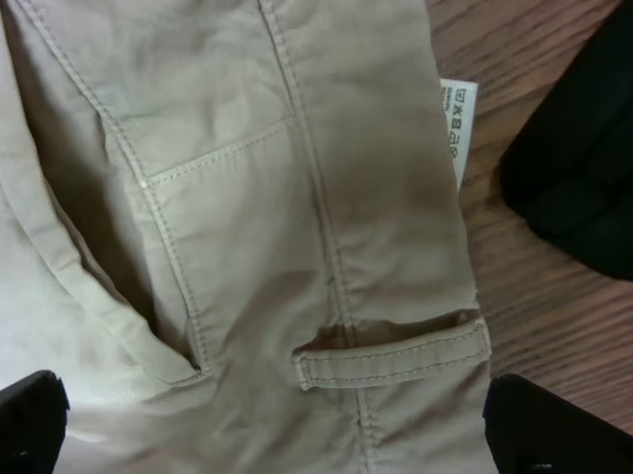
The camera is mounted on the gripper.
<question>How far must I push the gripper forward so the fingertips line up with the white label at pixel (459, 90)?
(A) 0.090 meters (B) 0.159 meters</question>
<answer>A</answer>
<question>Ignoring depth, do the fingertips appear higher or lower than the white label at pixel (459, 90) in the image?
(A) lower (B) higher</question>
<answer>A</answer>
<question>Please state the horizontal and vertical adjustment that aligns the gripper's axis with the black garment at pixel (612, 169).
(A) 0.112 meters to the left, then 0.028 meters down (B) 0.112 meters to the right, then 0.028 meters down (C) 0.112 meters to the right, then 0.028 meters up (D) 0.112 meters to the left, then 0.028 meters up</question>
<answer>C</answer>
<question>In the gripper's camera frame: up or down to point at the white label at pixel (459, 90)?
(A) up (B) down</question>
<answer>A</answer>
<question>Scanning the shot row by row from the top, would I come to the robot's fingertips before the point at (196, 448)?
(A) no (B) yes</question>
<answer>B</answer>
